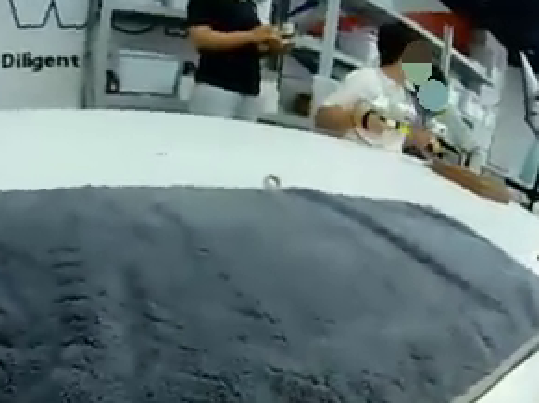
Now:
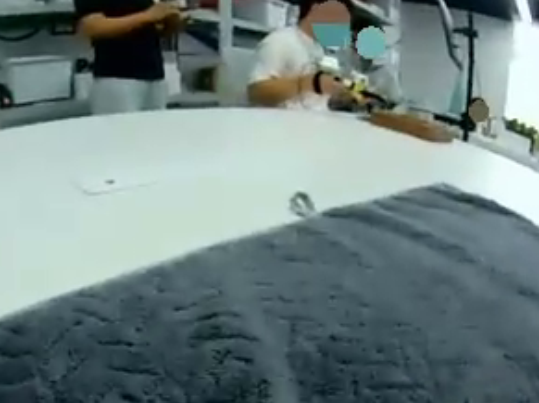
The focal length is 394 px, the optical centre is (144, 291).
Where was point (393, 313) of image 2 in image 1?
[278, 232]
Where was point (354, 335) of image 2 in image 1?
[237, 230]
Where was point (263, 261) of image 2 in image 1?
[214, 197]
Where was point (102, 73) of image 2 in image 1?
[203, 79]
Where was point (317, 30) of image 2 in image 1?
[408, 75]
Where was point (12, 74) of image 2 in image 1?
[121, 64]
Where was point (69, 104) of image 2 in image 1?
[170, 101]
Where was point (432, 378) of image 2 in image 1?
[274, 256]
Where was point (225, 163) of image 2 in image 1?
[248, 158]
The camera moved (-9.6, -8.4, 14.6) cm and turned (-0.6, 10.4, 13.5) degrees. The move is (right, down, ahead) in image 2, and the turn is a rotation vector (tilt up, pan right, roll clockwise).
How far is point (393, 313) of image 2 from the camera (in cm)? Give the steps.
Same point in image 1: (278, 232)
Lens distortion: too large to triangulate
Depth ≈ 18.4 cm
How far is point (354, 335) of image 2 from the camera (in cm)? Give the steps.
Same point in image 1: (237, 230)
Lens distortion: too large to triangulate
Depth ≈ 17.0 cm
